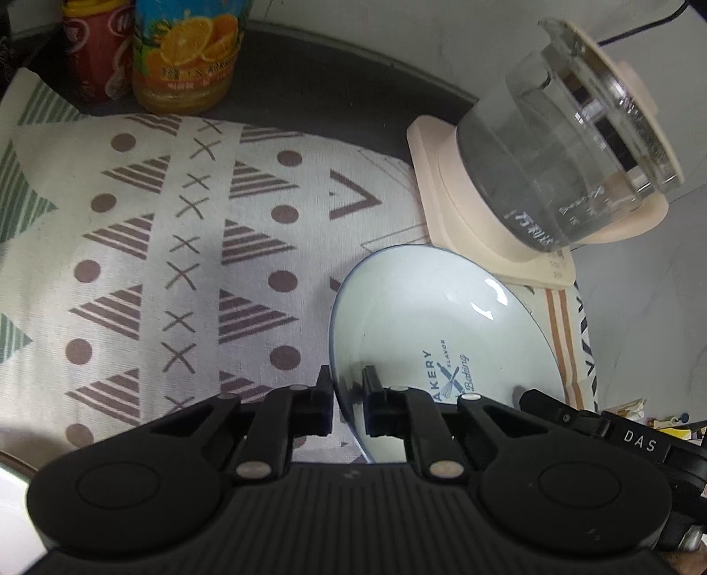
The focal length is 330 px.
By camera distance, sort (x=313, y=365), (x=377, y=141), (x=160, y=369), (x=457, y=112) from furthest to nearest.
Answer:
(x=457, y=112) > (x=377, y=141) > (x=313, y=365) > (x=160, y=369)

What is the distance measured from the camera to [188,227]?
0.17 metres

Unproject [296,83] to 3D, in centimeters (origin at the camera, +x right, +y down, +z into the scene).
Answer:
(-4.4, -17.4, 22.7)

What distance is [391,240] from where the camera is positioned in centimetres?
23.3

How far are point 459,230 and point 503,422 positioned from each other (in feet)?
0.59

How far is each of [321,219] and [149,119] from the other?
145 millimetres

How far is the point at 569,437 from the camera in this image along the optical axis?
6.2 cm

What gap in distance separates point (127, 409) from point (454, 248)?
23.3cm

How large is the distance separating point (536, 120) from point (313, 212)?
162 millimetres

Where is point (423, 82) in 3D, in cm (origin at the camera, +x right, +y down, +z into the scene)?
(7.1, -20.7, 26.5)

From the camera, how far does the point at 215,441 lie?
7.1cm

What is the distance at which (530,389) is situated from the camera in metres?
0.20

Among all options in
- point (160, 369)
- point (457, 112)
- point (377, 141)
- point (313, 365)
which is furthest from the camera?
point (457, 112)

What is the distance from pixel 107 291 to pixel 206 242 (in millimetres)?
65

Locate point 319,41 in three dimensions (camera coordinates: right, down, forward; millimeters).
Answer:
(-26, -215, 217)

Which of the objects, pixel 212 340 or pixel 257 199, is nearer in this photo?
pixel 212 340

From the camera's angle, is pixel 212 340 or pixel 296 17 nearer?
pixel 212 340

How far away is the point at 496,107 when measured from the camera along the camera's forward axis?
190mm

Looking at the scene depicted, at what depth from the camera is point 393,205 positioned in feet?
0.79

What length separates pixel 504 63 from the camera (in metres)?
0.25

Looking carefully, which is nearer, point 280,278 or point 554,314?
point 280,278

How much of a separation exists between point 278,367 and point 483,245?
7.00 inches

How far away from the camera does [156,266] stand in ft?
0.52
